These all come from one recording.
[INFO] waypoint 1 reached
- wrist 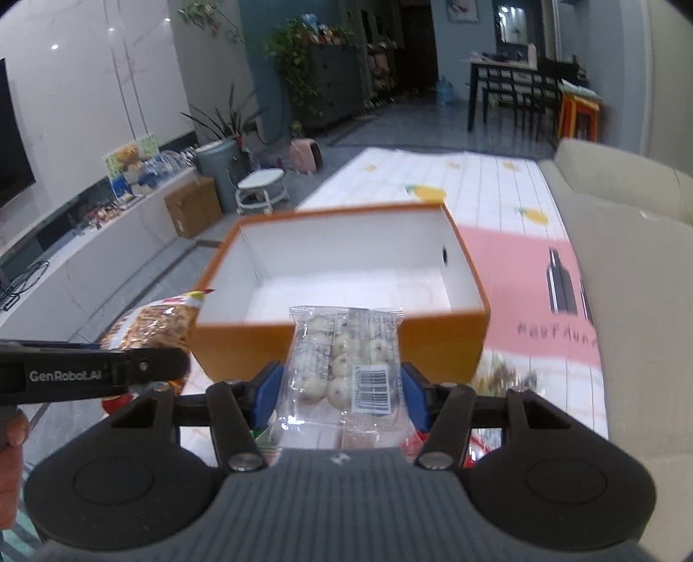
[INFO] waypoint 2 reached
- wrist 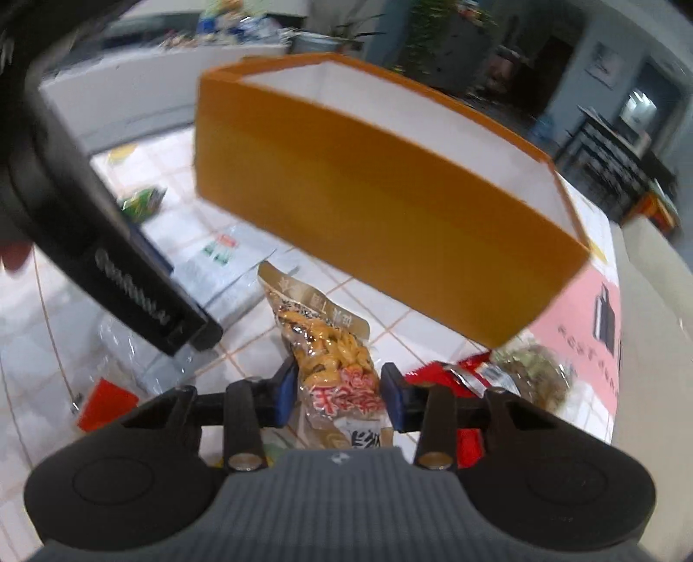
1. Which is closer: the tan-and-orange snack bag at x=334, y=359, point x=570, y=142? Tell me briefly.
The tan-and-orange snack bag at x=334, y=359, it seems.
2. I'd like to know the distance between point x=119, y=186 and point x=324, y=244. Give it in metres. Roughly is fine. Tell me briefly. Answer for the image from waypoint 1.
About 1.64 m apart.
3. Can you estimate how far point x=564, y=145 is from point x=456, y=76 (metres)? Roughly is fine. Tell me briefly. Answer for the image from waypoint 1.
~4.15 m
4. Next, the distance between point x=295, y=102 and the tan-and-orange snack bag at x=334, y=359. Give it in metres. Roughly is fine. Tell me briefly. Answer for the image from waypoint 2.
I'd say 0.15 m.
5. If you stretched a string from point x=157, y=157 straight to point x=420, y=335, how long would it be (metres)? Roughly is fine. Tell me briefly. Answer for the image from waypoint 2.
Looks like 0.30 m.
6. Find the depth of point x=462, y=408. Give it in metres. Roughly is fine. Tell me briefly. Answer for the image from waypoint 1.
0.08 m.
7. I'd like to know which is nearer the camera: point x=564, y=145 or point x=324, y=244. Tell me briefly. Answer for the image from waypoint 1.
Point x=324, y=244, it seems.
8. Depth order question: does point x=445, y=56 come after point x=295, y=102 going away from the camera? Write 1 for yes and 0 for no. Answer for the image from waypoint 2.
1
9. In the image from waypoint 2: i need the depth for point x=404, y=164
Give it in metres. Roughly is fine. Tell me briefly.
I'd say 0.17 m.
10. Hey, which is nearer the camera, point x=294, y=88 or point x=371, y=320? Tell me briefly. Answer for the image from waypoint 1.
Point x=371, y=320, it seems.
